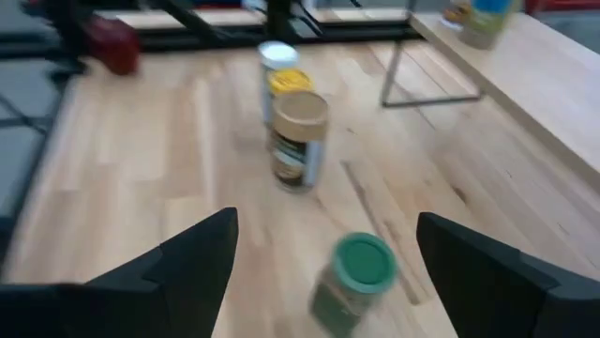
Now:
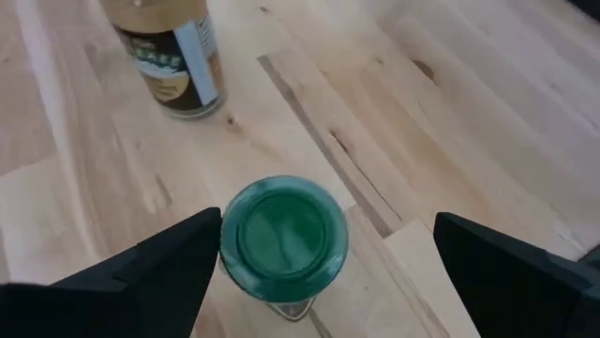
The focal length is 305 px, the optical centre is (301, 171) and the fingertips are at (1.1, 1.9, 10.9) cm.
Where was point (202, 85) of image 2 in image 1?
[310, 174]
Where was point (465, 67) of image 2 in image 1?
[492, 200]
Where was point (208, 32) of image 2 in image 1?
[323, 146]
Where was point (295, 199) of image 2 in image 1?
[373, 247]
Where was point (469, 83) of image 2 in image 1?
[494, 212]
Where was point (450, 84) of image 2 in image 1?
[478, 209]
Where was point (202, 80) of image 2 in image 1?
[311, 171]
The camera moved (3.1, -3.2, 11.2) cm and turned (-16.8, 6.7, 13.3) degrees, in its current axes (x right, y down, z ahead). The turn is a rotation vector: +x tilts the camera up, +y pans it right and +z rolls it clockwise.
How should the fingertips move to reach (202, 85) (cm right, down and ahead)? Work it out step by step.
In image 1: (310, 174)
Lens distortion: small
Without the rotation = (310, 174) rotated by (16.8, -6.7, -13.3) degrees = (264, 85)
Shift in x = 264 - 202 = 62 px
Pixels from centre = 264 - 301 = -37 px
Depth = (focal length * move right - pixels from centre * move ahead) / shift = (305 * 3.1 - (-37) * 11.2) / 62 = (945.5 - (-414.4)) / 62 = 1359.9 / 62 = 21.9 cm
Right of the camera = (x - centre x) * depth / focal length = (202 - 301) * 21.9 / 305 = -7.1 cm
Down from the camera = (y - centre y) * depth / focal length = (85 - 171) * 21.9 / 305 = -6.2 cm
Offset = (right, down, depth) - fingertips = (-7.1, -6.2, 21.9) - (1.1, 1.9, 10.9) = (-8.2, -8.1, 11.0) cm
Is that point where the fingertips would close? no
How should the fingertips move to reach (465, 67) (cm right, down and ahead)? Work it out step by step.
In image 1: (492, 200)
Lens distortion: small
Without the rotation = (492, 200) rotated by (16.8, -6.7, -13.3) degrees = (443, 71)
Shift in x = 443 - 465 = -22 px
Pixels from centre = 443 - 301 = 142 px
Depth = (focal length * move right - pixels from centre * move ahead) / shift = (305 * 3.1 - 142 * 11.2) / (-22) = (945.5 - 1590.4) / (-22) = -644.9 / (-22) = 29.3 cm
Right of the camera ~ 15.9 cm
Down from the camera ~ -10.1 cm
Offset = (right, down, depth) - fingertips = (15.9, -10.1, 29.3) - (1.1, 1.9, 10.9) = (14.8, -12.0, 18.4) cm
Is that point where the fingertips would close? no
